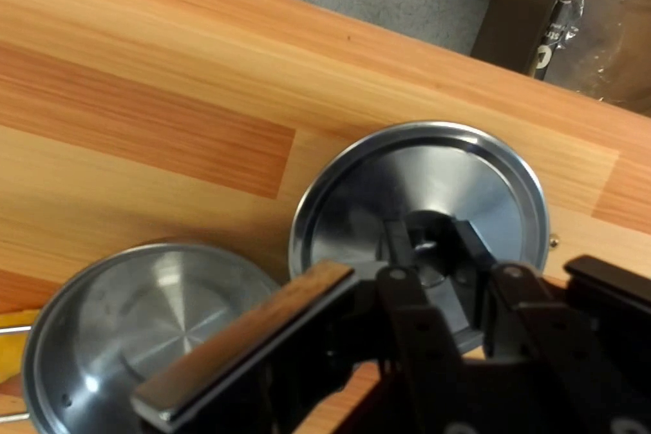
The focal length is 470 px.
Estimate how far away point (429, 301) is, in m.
0.106
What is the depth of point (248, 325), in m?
0.102
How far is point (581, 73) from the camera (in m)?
0.703
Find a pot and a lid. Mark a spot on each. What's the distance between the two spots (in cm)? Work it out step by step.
Pot: at (80, 344), depth ≈ 18.9 cm
Lid: at (429, 172), depth ≈ 17.1 cm
Difference in the image plane ≈ 15.2 cm
Depth difference = 18.9 − 17.1 = 1.8 cm
Straight-line distance = √(difference in the image plane² + depth difference²) = √(15.2² + 1.8²) = 15.3 cm
